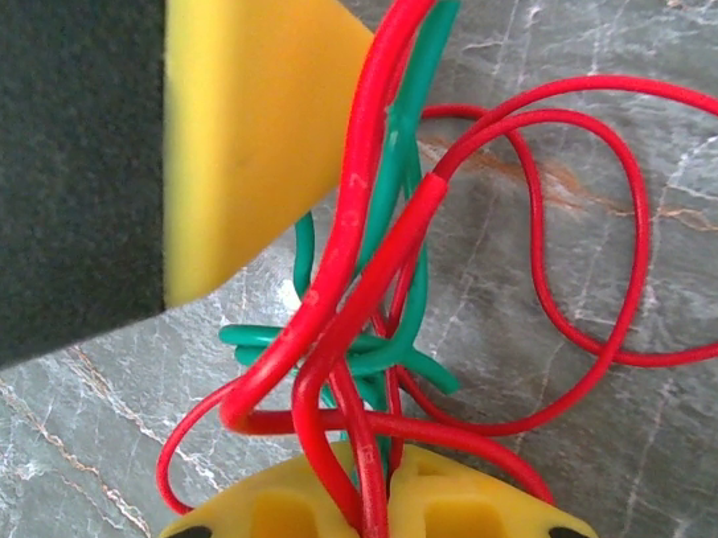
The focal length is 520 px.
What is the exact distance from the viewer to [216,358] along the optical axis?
0.116 m

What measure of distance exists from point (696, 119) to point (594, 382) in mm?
42

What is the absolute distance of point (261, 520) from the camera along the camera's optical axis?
6.9 cm

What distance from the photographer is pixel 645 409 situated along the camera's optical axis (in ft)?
0.256

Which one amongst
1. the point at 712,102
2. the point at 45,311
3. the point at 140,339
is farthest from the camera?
the point at 140,339

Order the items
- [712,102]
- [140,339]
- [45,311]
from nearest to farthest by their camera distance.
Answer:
[45,311], [712,102], [140,339]

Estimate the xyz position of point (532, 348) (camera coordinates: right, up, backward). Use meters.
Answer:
(0.029, -0.013, -0.085)

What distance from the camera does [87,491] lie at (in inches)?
5.43

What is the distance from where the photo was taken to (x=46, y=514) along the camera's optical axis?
14.6cm

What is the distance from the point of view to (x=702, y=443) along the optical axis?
7.5 cm

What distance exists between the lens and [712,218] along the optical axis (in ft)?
0.240

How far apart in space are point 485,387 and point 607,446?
0.021m

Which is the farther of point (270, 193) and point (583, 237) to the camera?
point (583, 237)

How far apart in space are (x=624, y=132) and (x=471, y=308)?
0.037 metres

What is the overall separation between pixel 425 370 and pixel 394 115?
0.040 meters

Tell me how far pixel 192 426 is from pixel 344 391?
0.072 meters

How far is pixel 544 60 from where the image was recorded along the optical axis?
0.083 metres

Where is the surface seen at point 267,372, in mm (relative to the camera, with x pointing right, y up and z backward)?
(-9, -11, -54)

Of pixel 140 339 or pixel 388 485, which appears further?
pixel 140 339

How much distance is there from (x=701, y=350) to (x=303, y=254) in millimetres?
66

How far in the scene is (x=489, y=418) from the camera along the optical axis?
0.089m

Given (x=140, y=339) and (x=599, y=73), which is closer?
(x=599, y=73)

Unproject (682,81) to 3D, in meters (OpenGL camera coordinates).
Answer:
(0.048, 0.028, -0.074)
